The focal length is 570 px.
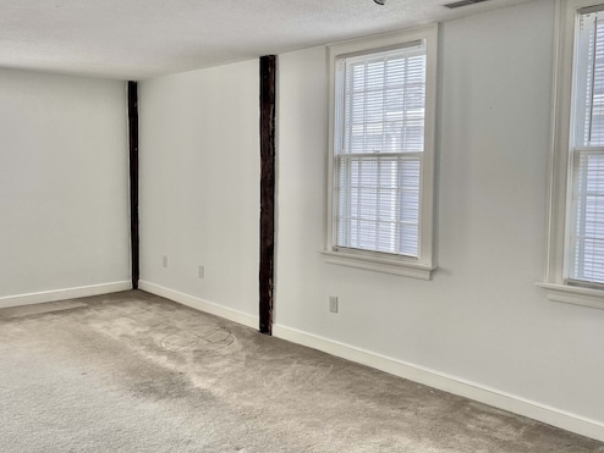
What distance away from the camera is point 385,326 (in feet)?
12.7

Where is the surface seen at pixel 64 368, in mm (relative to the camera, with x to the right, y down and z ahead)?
(-1620, 967, 3909)

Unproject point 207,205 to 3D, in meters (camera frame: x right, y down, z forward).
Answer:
(-0.89, -0.20, 5.33)

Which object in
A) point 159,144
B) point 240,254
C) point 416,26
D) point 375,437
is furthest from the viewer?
point 159,144

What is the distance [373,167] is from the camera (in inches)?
153

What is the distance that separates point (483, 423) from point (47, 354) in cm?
305

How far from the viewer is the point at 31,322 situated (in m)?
5.01

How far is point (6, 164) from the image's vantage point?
545 centimetres

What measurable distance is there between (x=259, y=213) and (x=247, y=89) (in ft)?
3.47

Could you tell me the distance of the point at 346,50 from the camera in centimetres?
395

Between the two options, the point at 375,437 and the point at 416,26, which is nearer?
the point at 375,437

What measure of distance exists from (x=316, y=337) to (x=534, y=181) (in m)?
2.04

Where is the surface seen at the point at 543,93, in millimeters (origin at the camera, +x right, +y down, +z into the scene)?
(1284, -709, 2988)

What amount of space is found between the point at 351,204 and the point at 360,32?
118 centimetres

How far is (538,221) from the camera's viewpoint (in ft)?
10.0

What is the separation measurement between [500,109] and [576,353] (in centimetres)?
139

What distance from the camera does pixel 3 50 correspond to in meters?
4.46

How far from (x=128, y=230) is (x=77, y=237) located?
1.86 feet

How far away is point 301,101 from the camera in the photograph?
4.35 m

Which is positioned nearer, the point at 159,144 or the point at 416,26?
the point at 416,26

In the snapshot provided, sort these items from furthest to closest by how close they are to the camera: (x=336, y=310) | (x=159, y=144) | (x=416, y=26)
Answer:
(x=159, y=144)
(x=336, y=310)
(x=416, y=26)

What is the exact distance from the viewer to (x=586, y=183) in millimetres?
2890
